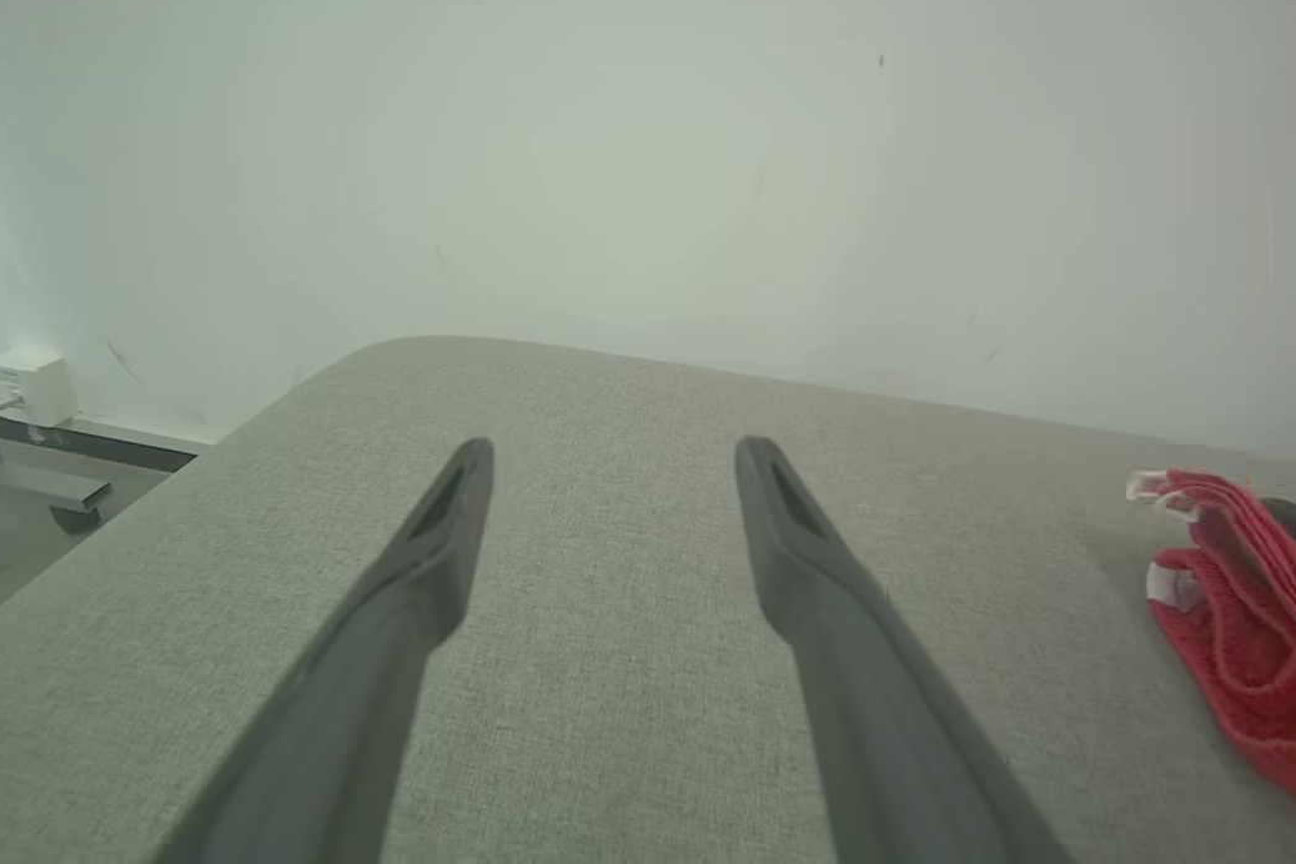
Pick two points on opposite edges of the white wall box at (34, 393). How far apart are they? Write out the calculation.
Actual span ≈ 12.1 cm
Edge pixels: (19, 347), (46, 427)
Span in pixels = sqrt((46 - 19)^2 + (427 - 347)^2) = 84 px
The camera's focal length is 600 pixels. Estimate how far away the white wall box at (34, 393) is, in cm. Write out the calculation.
Depth = focal length * actual span / span in pixels = 600 * 12.1 / 84 = 86.4 cm
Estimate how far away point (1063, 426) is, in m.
0.449
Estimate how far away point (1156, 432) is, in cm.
61.7
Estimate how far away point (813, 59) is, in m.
0.525
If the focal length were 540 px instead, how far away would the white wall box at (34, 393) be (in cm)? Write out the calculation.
Depth = focal length * actual span / span in pixels = 540 * 12.1 / 84 = 77.8 cm
